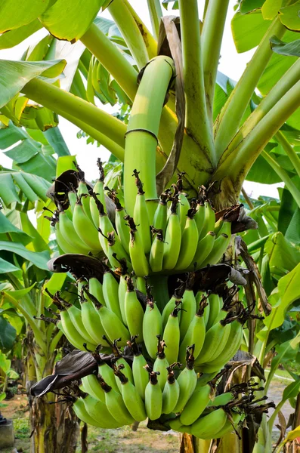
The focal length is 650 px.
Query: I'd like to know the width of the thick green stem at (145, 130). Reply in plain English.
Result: Around 0.06 m across.
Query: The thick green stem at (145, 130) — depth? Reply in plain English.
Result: The camera is 1.26 m from the thick green stem at (145, 130).
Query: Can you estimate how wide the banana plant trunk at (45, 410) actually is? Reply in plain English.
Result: I'd say 0.16 m.
